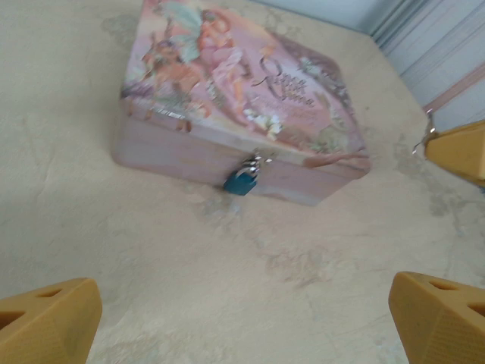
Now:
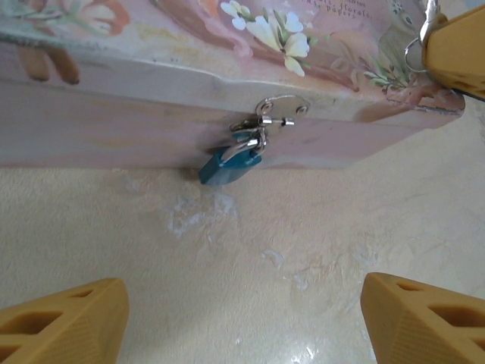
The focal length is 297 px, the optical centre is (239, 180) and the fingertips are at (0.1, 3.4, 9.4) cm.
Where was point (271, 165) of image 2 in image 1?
[264, 193]
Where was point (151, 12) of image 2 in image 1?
[218, 111]
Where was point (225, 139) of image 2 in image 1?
[239, 167]
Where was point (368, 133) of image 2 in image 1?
[316, 177]
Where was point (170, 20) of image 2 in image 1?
[224, 114]
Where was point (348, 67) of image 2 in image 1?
[299, 139]
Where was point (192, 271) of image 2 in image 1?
[212, 237]
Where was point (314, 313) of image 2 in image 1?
[280, 281]
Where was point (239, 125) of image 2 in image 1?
[246, 160]
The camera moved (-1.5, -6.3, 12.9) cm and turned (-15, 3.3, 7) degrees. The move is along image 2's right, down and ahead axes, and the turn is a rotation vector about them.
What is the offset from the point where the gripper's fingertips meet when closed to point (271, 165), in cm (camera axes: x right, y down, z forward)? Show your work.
Same point in image 1: (264, 193)
Lens distortion: small
With the camera's turn undone = (264, 193) rotated by (15, -3.3, -7) degrees = (244, 112)
Parallax in y = 112 - 165 = -53 px
Pixels from centre = 112 - 180 = -68 px
Depth = (focal length * move down - pixels from centre * move ahead) / parallax = (297 * (-6.3) - (-68) * 12.9) / (-53) = (-1871.1 - (-877.2)) / (-53) = -993.9 / (-53) = 18.8 cm
Right of the camera = (x - centre x) * depth / focal length = (271 - 239) * 18.8 / 297 = 2.0 cm
Down from the camera = (y - centre y) * depth / focal length = (165 - 180) * 18.8 / 297 = -0.9 cm
From the fingertips = (right, down, depth) - fingertips = (2.0, -0.9, 18.8) - (0.1, 3.4, 9.4) = (1.9, -4.3, 9.4) cm
Between the fingers? no
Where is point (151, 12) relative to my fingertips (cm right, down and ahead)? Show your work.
Same point in image 1: (218, 111)
Lens distortion: small
With the camera's turn undone = (218, 111) rotated by (15, -3.3, -7) degrees = (183, 26)
Parallax in x = 183 - 151 = 32 px
Pixels from centre = 183 - 239 = -56 px
Depth = (focal length * move right - pixels from centre * move ahead) / parallax = (297 * (-1.5) - (-56) * 12.9) / 32 = (-445.5 - (-722.4)) / 32 = 276.9 / 32 = 8.7 cm
Right of the camera = (x - centre x) * depth / focal length = (151 - 239) * 8.7 / 297 = -2.6 cm
Down from the camera = (y - centre y) * depth / focal length = (12 - 180) * 8.7 / 297 = -4.9 cm
From the fingertips = (right, down, depth) - fingertips = (-2.6, -4.9, 8.7) - (0.1, 3.4, 9.4) = (-2.7, -8.3, -0.7) cm
Between the fingers? no
